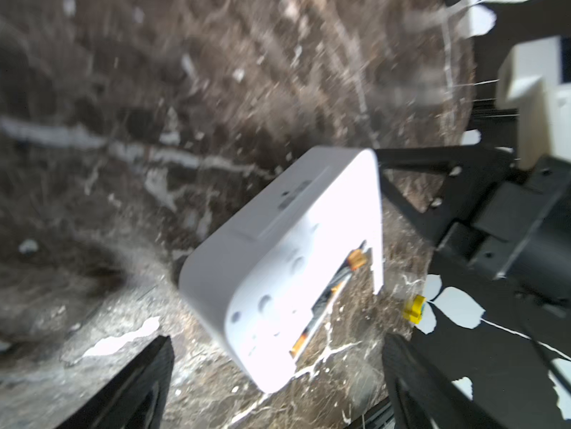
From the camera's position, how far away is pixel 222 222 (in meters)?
0.139

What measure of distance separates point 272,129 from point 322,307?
0.109 metres

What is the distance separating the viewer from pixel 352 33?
0.199 meters

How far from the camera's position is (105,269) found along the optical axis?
0.099 metres

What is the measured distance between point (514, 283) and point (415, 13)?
0.963 feet

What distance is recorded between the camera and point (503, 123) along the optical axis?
659 millimetres

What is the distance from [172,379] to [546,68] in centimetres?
27.5

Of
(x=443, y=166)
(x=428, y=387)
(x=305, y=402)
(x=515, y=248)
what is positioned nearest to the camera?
(x=428, y=387)

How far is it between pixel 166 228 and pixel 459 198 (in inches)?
6.71

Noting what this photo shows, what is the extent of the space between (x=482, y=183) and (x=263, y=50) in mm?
149

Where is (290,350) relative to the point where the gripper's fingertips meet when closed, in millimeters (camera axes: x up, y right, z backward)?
(-20, 7, -34)

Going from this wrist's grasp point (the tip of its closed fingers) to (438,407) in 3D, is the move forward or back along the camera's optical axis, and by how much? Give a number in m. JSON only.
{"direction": "back", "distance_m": 0.029}

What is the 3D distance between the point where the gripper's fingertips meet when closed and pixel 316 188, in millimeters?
74

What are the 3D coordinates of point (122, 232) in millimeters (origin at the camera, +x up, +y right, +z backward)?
(-7, -72, -101)

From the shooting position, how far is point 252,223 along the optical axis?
0.127 metres

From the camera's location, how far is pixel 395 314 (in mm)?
451

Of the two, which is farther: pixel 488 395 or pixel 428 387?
pixel 488 395

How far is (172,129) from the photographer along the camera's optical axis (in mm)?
109

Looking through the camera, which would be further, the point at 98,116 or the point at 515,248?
the point at 515,248

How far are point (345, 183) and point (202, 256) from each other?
0.087 metres

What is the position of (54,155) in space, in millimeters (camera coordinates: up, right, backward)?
(20, -83, -81)

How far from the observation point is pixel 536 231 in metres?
0.139

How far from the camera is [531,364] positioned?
51.8 cm

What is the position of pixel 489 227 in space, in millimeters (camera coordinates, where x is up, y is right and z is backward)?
(-6, 109, -136)

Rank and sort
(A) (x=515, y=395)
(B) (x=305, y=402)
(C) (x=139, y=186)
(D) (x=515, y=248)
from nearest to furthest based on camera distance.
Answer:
(C) (x=139, y=186) → (D) (x=515, y=248) → (B) (x=305, y=402) → (A) (x=515, y=395)

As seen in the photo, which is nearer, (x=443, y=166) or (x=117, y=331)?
(x=117, y=331)

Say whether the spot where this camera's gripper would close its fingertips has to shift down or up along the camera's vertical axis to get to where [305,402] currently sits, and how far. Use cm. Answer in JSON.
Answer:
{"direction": "down", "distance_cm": 13.4}
